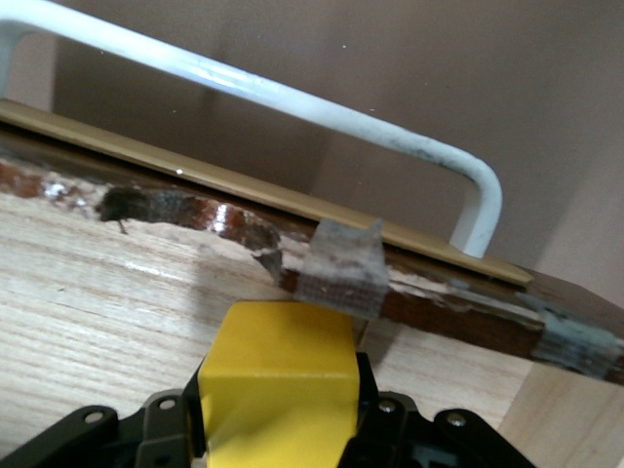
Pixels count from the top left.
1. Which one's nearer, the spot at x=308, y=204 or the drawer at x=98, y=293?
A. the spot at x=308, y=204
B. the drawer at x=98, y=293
A
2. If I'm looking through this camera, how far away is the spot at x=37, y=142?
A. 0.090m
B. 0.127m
A
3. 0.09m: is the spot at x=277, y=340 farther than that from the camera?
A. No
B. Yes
B
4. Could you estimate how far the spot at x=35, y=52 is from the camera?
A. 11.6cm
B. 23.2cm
B
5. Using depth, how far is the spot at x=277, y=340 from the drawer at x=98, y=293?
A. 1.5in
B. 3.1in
B
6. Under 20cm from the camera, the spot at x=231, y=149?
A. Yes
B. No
B
